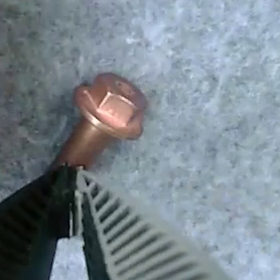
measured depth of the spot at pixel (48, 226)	10.8 cm.
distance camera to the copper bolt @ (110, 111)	11.2 cm.
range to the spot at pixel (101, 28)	10.7 cm.
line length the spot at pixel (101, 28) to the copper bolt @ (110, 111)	2.0 cm.
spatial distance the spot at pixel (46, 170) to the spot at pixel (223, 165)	5.1 cm.
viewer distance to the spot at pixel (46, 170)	12.3 cm.
